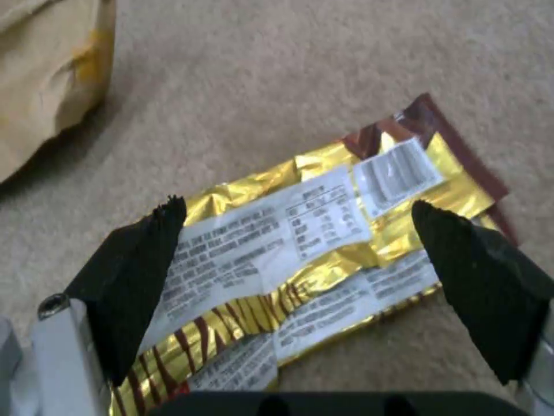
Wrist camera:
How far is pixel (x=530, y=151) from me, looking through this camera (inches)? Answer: about 6.0 inches
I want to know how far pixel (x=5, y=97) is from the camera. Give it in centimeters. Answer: about 17.5 centimeters
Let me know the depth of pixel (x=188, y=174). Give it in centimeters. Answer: about 17.9 centimeters
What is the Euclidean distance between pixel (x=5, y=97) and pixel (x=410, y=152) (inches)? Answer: about 9.6 inches
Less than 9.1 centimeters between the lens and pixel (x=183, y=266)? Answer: no
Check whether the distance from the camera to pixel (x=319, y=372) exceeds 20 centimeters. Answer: no
